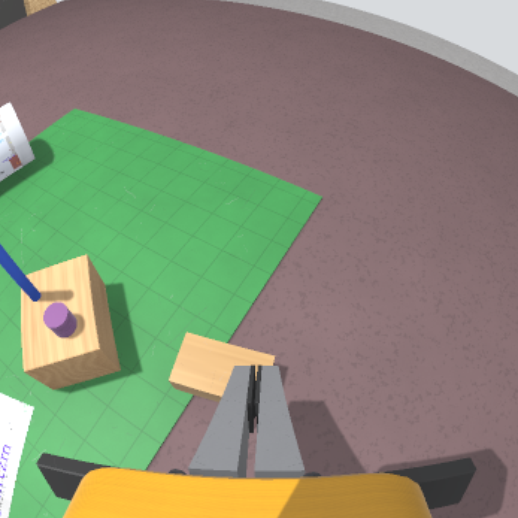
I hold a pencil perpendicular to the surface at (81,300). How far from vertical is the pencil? 0 degrees
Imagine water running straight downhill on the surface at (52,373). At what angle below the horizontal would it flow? 90 degrees
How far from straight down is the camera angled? 36 degrees
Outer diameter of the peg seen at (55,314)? 15 mm
